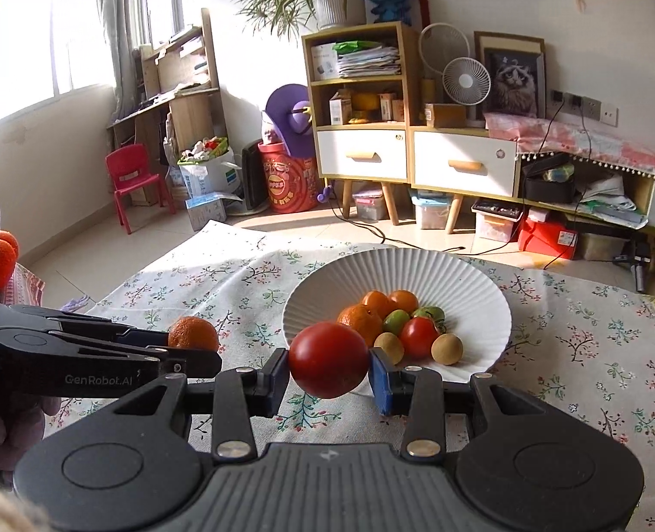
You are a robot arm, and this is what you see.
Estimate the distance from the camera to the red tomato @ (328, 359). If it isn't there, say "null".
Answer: ~4.7 inches
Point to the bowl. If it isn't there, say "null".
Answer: (417, 271)
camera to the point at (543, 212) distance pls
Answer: ~35.6 inches
